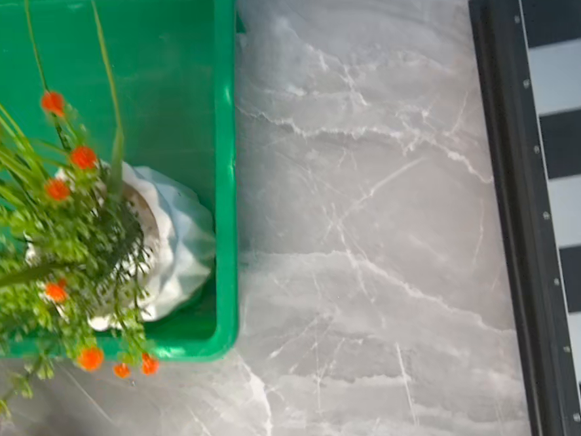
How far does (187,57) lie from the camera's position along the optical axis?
0.33 meters

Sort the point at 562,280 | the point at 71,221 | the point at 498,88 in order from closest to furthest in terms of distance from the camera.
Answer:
the point at 71,221 → the point at 562,280 → the point at 498,88

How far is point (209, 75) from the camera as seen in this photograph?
12.83 inches

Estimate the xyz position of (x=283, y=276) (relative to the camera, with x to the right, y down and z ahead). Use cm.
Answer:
(-0.5, 3.9, 30.4)

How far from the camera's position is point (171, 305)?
251mm

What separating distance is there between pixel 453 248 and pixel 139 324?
20.1 cm

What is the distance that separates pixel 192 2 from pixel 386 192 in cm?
18.9

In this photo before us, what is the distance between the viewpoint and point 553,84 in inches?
10.14

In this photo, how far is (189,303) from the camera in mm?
286

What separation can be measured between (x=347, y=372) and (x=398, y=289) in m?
0.06

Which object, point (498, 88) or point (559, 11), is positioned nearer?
point (559, 11)

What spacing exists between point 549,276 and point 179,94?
0.872ft

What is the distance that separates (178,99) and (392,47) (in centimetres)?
15.3

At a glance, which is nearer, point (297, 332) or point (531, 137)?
point (531, 137)

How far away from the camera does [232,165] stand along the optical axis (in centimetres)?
25.3

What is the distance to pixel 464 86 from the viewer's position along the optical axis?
30.1 cm

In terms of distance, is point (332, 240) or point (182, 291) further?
point (332, 240)

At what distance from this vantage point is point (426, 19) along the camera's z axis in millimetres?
309

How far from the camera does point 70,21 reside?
34.4 centimetres

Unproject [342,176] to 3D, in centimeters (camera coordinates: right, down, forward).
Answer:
(3.5, -2.5, 30.6)

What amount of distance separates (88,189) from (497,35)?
23.5cm

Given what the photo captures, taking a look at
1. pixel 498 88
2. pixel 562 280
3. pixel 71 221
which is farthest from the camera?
pixel 498 88

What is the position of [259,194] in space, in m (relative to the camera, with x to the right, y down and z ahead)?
(-0.022, -0.014, 0.312)
